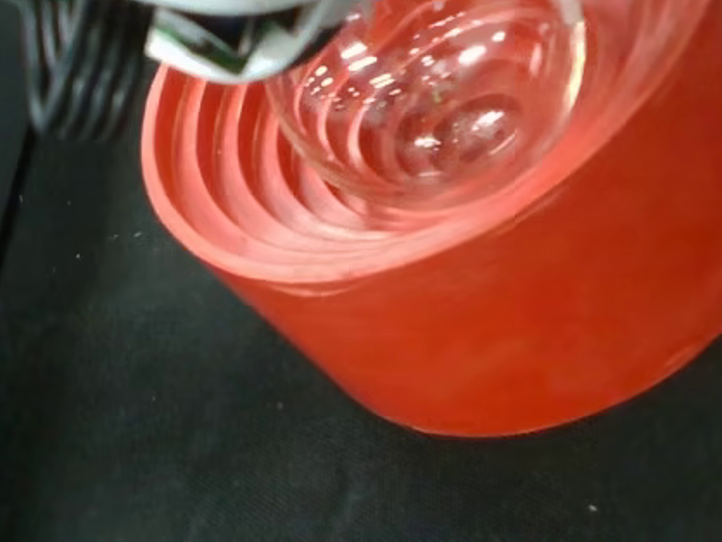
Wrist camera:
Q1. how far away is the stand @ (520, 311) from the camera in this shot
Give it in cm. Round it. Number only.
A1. 14

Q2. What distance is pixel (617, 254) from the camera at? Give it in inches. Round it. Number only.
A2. 6

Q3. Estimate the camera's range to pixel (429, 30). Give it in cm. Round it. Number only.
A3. 16

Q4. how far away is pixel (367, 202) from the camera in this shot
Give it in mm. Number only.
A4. 169

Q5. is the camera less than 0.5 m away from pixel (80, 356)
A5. yes

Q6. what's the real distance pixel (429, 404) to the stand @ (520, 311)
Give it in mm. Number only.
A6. 28

